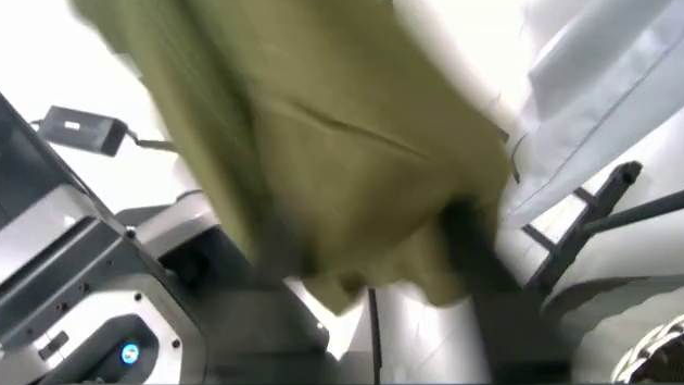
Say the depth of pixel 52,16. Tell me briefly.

From the viewpoint of this photo, pixel 52,16 is 104.1 cm away.

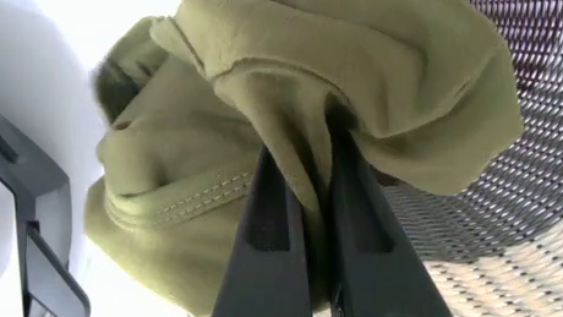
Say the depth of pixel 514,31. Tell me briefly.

From the viewpoint of this photo, pixel 514,31 is 51.9 cm away.

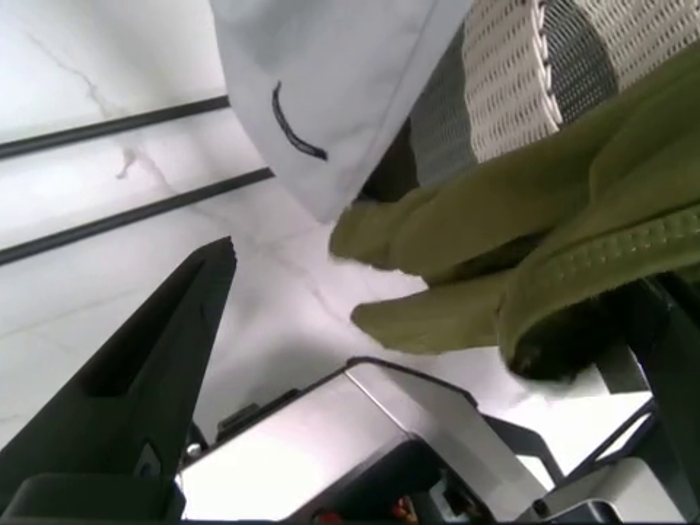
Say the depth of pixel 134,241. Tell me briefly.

From the viewpoint of this photo, pixel 134,241 is 69.3 cm away.

